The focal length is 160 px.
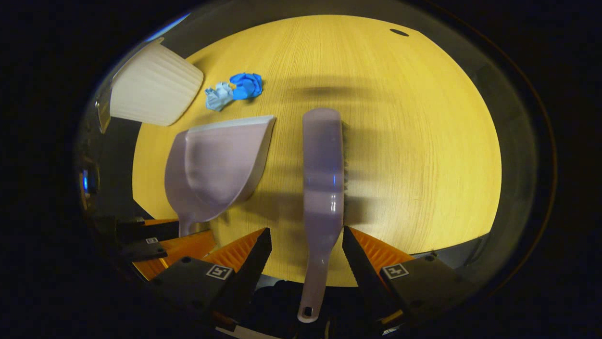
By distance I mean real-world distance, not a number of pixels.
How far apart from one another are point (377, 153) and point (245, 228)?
0.20 metres

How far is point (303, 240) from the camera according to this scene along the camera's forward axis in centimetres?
17.4

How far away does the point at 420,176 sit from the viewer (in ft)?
0.46

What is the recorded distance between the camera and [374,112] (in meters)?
0.16

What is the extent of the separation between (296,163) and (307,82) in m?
0.13

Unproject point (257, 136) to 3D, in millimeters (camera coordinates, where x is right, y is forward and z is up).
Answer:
(-54, 194, 48)

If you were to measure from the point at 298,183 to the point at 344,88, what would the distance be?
0.15 m

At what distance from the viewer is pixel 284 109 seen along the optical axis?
18.9cm

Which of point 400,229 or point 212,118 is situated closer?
point 400,229

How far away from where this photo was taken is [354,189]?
0.531 feet

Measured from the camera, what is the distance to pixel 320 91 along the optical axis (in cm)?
17.8

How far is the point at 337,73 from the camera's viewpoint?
0.572 ft

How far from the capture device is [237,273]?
0.07 m

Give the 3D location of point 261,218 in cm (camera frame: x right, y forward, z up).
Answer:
(-5.1, 19.1, -7.1)

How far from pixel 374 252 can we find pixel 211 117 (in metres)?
0.30

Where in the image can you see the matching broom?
[323, 175]

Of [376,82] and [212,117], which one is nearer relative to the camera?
[376,82]
